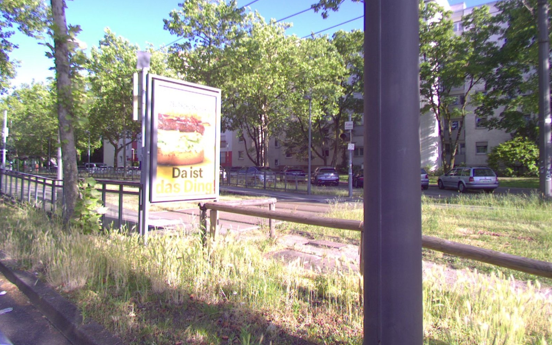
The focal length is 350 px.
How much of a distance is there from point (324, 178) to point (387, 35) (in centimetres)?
2416

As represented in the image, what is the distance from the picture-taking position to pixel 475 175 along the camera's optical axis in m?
19.5

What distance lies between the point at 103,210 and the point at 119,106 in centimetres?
2965

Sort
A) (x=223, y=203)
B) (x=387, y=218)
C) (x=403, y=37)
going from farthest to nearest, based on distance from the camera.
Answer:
(x=387, y=218), (x=223, y=203), (x=403, y=37)

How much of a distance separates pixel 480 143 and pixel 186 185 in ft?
134

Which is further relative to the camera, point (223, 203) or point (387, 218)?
point (387, 218)

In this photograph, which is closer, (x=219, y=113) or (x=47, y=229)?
(x=219, y=113)

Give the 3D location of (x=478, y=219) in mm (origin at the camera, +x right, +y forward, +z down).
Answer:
(5137, 9056, 1143)

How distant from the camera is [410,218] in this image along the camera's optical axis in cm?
828

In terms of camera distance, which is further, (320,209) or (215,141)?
(320,209)

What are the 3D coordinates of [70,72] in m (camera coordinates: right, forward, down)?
(-3.26, 5.32, -1.53)

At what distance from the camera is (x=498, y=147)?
34762mm

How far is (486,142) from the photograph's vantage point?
38.3 m

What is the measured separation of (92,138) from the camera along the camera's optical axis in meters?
53.9

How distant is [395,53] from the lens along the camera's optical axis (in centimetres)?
193

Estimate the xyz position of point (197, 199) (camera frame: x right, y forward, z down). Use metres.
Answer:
(-1.34, 5.91, 0.45)

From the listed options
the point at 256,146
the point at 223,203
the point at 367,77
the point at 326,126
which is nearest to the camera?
the point at 367,77

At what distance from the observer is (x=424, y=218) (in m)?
9.23

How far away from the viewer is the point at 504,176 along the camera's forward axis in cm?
3320

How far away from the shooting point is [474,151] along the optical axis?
38.9 meters

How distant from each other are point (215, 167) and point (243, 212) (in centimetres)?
454

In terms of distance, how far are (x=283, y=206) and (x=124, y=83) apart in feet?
72.1

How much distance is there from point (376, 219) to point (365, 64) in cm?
707
